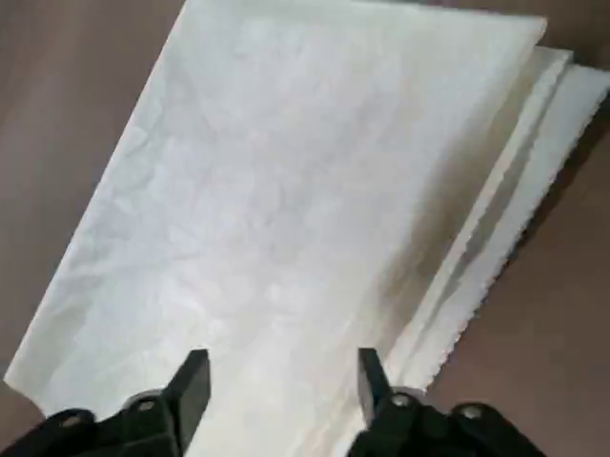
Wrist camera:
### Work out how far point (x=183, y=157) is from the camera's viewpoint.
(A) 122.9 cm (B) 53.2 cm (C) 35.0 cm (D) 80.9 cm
C

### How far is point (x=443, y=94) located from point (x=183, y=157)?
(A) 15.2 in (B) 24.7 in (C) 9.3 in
C

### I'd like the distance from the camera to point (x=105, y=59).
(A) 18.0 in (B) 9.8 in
A

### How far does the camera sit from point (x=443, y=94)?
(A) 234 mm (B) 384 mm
A

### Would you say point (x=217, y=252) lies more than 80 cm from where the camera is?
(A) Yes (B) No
B

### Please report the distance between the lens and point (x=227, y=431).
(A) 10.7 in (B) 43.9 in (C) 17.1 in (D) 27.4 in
A

